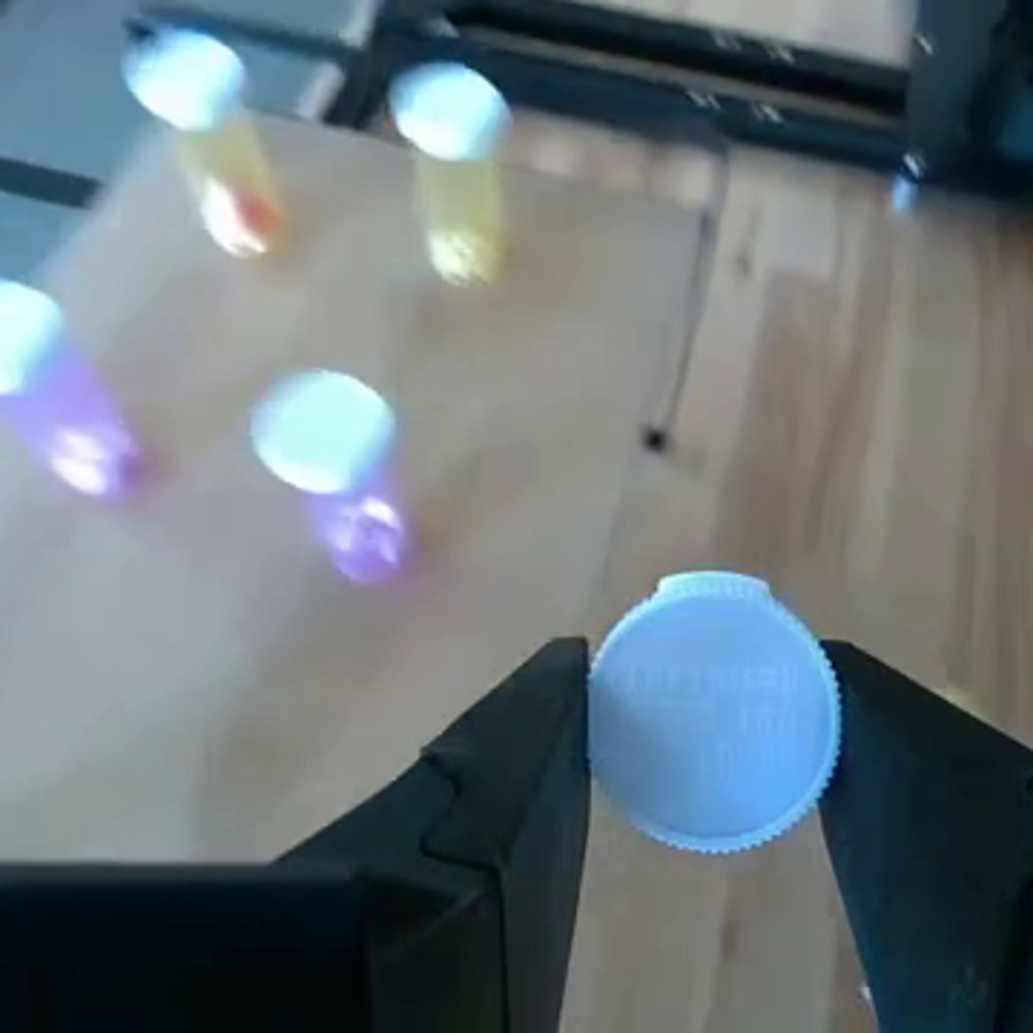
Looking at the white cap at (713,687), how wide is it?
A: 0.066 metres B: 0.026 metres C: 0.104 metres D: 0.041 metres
B
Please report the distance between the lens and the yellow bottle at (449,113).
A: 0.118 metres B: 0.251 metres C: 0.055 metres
B
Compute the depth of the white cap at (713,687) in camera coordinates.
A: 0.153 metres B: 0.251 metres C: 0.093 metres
C
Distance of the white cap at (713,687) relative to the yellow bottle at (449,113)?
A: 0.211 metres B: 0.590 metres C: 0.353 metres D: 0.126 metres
A
